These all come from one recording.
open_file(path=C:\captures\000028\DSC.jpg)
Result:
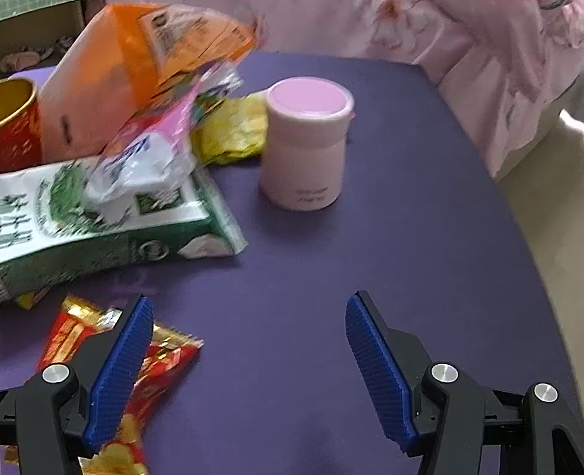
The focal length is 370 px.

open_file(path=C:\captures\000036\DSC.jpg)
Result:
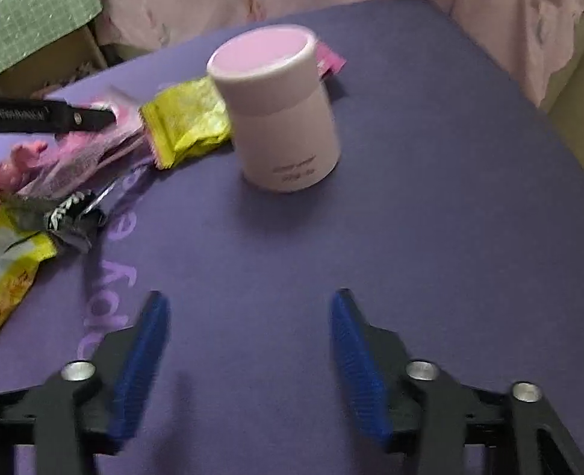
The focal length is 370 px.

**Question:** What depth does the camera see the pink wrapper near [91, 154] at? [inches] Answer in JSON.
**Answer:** {"estimate_in": 8.6}

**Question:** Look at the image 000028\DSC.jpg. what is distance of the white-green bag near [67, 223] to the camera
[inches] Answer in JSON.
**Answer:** {"estimate_in": 6.3}

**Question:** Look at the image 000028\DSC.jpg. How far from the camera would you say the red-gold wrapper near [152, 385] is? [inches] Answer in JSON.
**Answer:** {"estimate_in": 5.4}

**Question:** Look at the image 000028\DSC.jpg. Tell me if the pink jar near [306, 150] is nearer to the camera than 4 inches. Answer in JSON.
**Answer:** {"estimate": false}

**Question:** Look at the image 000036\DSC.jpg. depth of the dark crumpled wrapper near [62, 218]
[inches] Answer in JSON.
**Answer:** {"estimate_in": 6.7}

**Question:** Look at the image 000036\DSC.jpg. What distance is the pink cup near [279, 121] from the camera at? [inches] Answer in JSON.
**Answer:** {"estimate_in": 6.0}

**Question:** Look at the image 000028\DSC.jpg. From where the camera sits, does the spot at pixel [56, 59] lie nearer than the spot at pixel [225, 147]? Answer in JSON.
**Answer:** {"estimate": false}

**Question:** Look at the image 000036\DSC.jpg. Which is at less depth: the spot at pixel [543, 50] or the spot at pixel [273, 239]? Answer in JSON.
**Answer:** {"estimate": "spot at pixel [273, 239]"}

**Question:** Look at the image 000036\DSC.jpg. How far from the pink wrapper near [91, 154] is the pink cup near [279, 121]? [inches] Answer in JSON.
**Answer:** {"estimate_in": 5.6}

